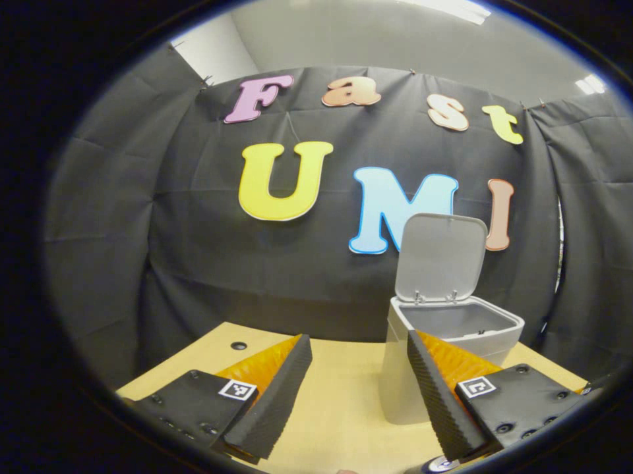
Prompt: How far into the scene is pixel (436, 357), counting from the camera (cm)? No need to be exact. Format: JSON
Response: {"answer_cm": 9}

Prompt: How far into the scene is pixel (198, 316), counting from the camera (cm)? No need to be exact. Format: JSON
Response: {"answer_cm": 83}

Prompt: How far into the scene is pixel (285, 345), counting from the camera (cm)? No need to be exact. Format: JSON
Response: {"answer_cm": 13}

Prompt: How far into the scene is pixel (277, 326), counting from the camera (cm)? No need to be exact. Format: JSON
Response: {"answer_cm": 76}

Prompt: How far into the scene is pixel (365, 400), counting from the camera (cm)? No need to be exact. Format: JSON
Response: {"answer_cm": 36}

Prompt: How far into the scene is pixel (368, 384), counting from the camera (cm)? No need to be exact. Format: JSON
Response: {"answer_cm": 43}

